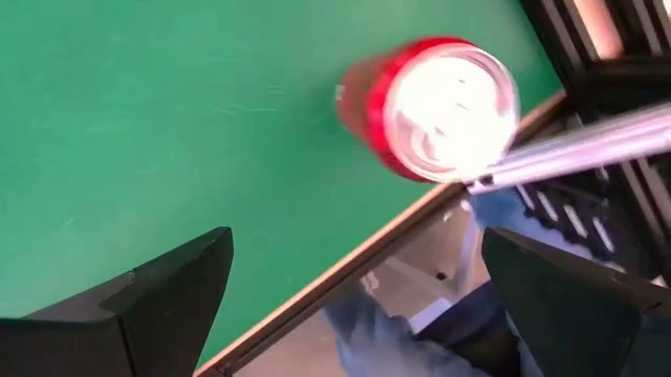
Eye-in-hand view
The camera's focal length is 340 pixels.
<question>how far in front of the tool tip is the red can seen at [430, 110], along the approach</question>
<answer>43 mm</answer>
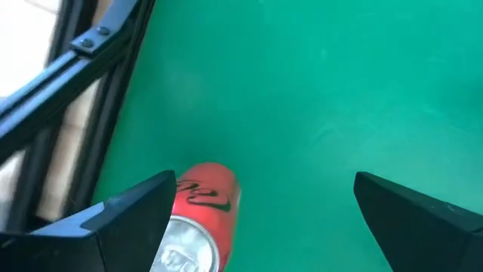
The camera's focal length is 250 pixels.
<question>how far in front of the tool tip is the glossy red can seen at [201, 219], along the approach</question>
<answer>23 mm</answer>
